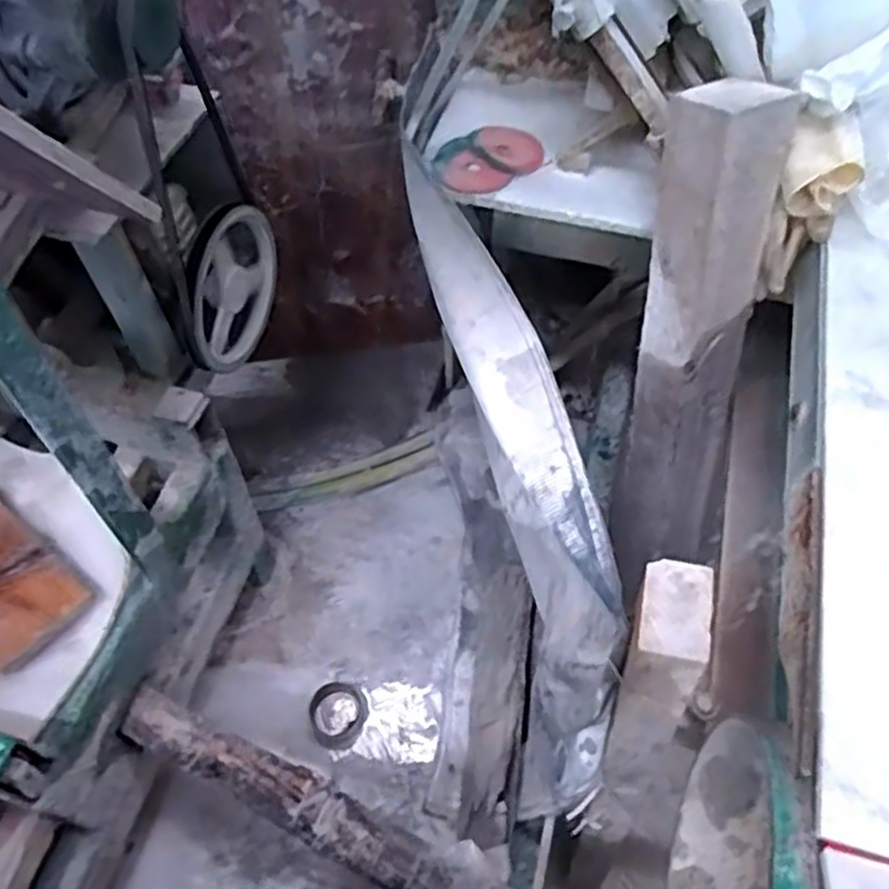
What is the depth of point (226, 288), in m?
0.934
